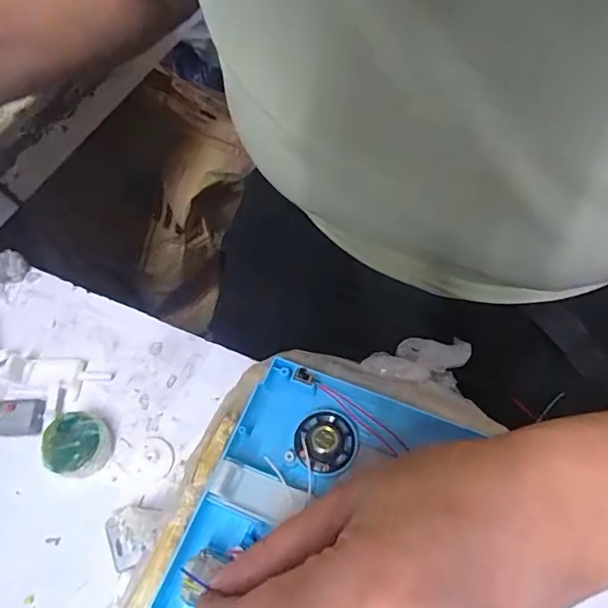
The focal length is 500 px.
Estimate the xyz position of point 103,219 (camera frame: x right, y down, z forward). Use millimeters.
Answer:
(-244, -103, 608)

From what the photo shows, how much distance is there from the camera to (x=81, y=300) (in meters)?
0.329

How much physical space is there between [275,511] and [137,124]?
54.2 cm

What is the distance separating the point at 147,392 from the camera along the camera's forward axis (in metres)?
0.294

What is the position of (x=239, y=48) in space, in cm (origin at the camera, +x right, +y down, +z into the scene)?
(-3.0, -12.1, 23.4)

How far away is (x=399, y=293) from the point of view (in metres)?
0.377

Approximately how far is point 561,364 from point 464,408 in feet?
0.498

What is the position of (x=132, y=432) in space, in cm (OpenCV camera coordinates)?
(-9.6, 7.2, 28.2)

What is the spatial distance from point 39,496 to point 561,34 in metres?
0.315

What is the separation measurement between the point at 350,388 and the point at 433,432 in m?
0.044

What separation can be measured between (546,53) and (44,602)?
0.322m

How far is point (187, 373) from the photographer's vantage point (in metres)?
0.299

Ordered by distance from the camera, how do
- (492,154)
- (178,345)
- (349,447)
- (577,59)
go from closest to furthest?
(577,59) < (492,154) < (349,447) < (178,345)

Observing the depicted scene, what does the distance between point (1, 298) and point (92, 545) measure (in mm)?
175

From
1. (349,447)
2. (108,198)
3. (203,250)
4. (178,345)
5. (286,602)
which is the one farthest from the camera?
(203,250)

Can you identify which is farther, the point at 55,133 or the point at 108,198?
the point at 108,198

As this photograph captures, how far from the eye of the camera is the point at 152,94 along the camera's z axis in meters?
0.619

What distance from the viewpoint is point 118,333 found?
0.314 metres

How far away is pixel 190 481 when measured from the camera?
22.7 centimetres

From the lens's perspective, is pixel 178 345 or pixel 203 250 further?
pixel 203 250

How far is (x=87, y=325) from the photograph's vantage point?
0.319m

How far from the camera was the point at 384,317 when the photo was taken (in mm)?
376

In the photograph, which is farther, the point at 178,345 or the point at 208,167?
the point at 208,167
